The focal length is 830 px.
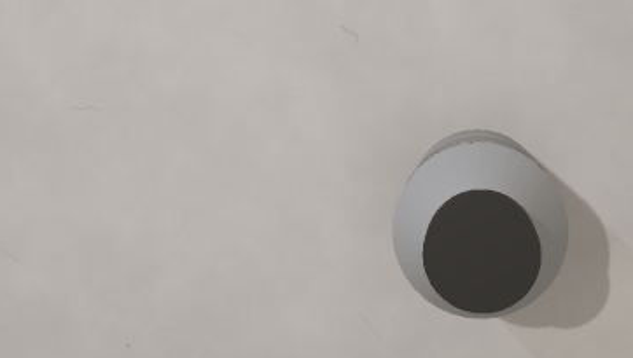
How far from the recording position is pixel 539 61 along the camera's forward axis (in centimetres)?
30.0

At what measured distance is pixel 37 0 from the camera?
332 millimetres

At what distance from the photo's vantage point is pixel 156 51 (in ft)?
1.07

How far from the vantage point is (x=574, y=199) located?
0.996 feet

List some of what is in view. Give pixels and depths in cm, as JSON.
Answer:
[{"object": "bottle", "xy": [479, 226], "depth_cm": 20.6}]

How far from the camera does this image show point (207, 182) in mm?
329
